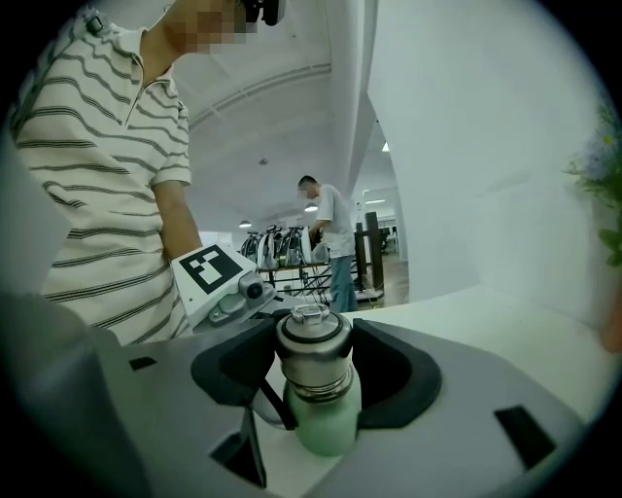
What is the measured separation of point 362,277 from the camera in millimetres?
2492

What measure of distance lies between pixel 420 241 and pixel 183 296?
0.97m

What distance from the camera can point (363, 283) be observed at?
7.833 feet

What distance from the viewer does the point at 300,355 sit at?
2.84 inches

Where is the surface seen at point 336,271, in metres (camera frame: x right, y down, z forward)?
(0.247, 0.234, 1.458)

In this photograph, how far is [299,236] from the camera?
163.7 centimetres

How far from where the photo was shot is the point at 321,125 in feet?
9.13

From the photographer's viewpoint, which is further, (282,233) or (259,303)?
(282,233)

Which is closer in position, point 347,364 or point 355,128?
point 347,364

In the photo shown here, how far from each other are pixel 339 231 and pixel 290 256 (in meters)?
0.58

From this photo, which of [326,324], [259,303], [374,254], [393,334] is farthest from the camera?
[374,254]

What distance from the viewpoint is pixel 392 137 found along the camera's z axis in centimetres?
77.0

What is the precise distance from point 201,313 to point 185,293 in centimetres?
2.3

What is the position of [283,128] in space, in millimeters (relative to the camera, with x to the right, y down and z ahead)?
(-646, -2669, 2707)

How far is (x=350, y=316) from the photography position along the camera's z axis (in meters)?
0.35

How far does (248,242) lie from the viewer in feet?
5.47

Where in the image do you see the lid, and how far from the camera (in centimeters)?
(313, 353), 7.1 centimeters

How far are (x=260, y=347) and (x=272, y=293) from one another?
0.10 meters
